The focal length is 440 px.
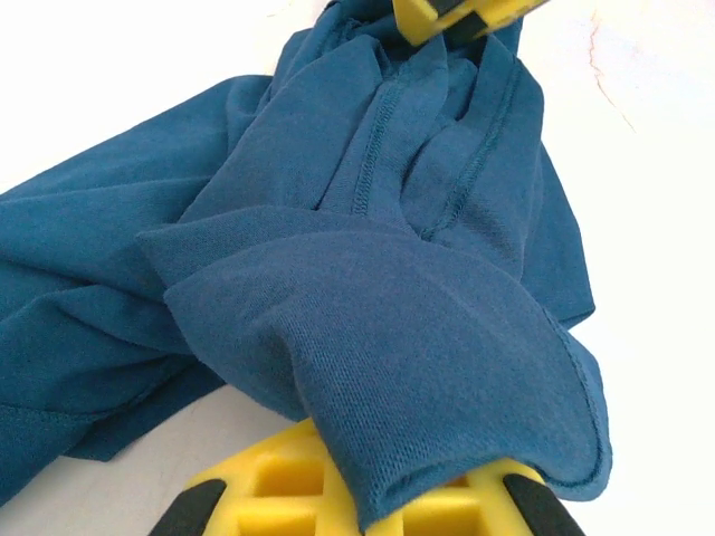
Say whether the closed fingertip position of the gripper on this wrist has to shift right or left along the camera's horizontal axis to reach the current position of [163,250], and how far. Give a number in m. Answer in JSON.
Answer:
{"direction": "left", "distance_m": 0.058}

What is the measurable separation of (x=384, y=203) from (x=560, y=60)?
0.918 ft

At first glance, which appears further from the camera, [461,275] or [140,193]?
[140,193]

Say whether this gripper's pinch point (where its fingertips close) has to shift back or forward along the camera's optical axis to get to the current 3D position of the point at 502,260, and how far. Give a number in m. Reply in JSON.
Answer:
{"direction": "forward", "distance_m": 0.064}

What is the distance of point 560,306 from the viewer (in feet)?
0.66

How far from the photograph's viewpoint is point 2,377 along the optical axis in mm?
139

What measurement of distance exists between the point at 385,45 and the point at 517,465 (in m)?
0.23

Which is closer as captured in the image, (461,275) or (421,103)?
(461,275)

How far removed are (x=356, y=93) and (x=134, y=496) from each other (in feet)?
0.59

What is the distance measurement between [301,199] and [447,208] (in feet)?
0.18

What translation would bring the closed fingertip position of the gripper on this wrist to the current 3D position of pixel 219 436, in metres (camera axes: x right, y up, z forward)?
(-0.056, -0.031, 0.077)

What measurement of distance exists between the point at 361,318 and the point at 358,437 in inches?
0.85

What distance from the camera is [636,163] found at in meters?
0.28

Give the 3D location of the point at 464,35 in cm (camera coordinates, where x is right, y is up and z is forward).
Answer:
(5.9, 13.0, 24.4)

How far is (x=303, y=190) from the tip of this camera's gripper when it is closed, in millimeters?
84

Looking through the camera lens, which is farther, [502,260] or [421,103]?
[421,103]

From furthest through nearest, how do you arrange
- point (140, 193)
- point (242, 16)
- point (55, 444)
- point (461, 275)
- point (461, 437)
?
point (242, 16)
point (140, 193)
point (55, 444)
point (461, 275)
point (461, 437)

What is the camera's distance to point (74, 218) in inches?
6.78

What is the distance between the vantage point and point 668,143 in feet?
0.99

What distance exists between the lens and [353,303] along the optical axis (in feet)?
0.26

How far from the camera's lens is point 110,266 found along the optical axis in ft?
0.53

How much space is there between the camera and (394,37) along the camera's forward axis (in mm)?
232

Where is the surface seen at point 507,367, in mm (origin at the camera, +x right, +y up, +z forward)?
(25, -17, 73)

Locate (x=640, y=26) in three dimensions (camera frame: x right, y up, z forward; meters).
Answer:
(0.250, 0.214, 0.385)

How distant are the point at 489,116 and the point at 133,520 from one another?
0.22 meters

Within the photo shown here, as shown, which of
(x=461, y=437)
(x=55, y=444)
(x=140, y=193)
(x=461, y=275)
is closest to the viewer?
(x=461, y=437)

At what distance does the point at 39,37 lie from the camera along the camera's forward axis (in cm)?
29.1
